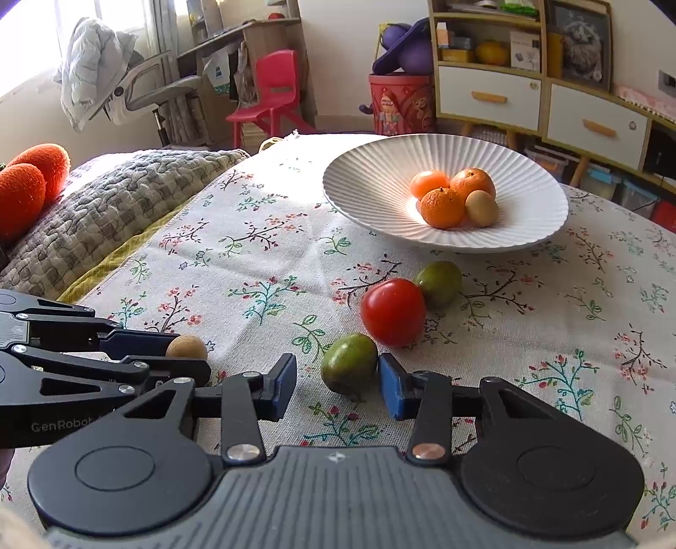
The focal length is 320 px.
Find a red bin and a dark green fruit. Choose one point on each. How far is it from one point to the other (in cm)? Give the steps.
Red bin: pixel (402, 99), depth ≈ 100.2 cm
Dark green fruit: pixel (350, 361), depth ≈ 14.6 cm
Difference in the image plane ≈ 76.9 cm
Depth difference = 100.2 − 14.6 = 85.6 cm
Total distance = √(difference in the image plane² + depth difference²) = √(76.9² + 85.6²) = 115.1 cm
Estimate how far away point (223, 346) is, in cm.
18.7
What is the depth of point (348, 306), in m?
0.20
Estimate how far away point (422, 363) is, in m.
0.17
